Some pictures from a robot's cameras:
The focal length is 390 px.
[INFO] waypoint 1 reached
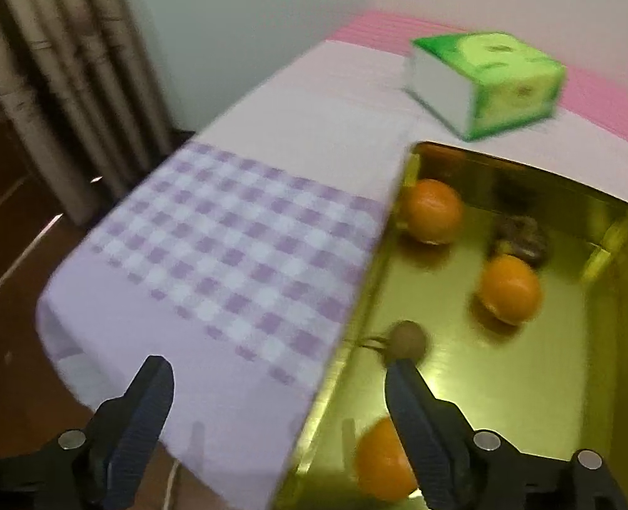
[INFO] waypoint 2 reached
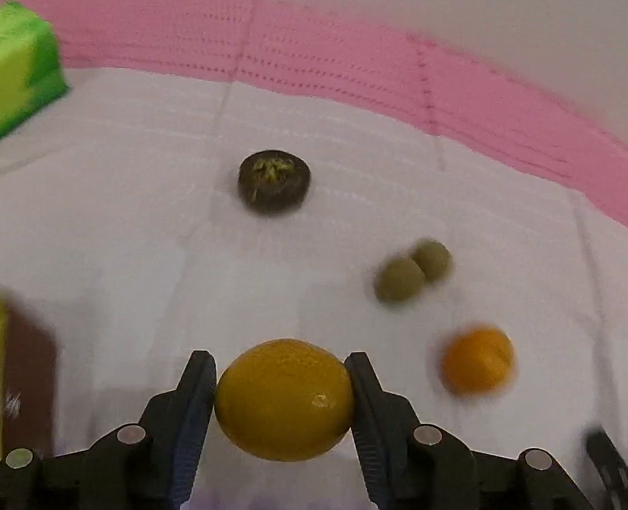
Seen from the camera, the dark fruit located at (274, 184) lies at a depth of 199 millimeters.
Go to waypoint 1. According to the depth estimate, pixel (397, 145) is 311 millimeters from the camera.
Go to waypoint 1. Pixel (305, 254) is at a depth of 252 millimeters.
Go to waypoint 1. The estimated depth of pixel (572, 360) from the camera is 190 millimeters.
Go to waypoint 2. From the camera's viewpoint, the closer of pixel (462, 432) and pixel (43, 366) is pixel (43, 366).
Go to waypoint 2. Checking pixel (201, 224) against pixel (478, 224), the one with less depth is pixel (201, 224).
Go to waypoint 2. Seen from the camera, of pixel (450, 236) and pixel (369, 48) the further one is pixel (369, 48).
